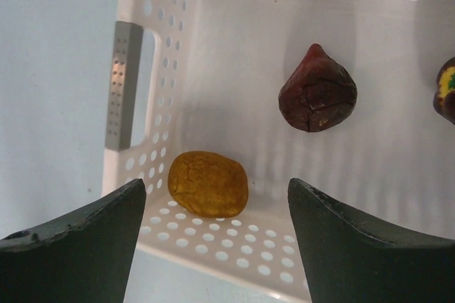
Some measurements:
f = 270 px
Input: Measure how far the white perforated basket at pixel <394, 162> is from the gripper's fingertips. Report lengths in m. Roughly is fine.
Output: Approximately 0.15 metres.
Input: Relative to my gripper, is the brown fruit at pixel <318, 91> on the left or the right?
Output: Right.
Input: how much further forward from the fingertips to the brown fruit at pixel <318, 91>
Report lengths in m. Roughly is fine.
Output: Approximately 0.05 metres.
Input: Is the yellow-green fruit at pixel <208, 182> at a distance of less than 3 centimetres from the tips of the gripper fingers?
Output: No.
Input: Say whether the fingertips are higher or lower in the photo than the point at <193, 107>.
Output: Lower.
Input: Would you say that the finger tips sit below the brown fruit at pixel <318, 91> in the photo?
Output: Yes.
